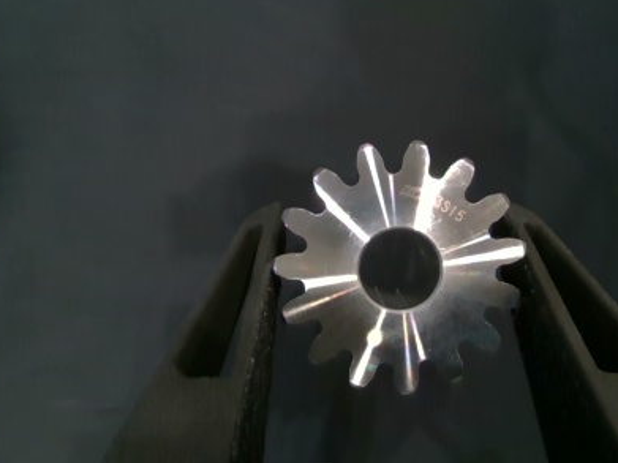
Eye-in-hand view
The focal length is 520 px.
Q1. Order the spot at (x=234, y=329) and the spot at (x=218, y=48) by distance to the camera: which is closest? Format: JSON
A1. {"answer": "spot at (x=234, y=329)"}

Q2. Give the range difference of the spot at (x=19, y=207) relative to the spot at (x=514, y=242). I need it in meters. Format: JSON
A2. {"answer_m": 0.093}

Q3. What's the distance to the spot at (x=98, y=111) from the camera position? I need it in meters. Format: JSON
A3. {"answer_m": 0.190}

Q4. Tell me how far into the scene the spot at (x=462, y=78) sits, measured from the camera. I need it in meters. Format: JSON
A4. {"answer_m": 0.199}

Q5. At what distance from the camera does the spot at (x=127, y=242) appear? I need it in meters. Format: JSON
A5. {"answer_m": 0.194}

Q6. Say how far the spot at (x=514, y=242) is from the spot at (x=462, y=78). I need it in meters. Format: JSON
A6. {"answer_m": 0.121}

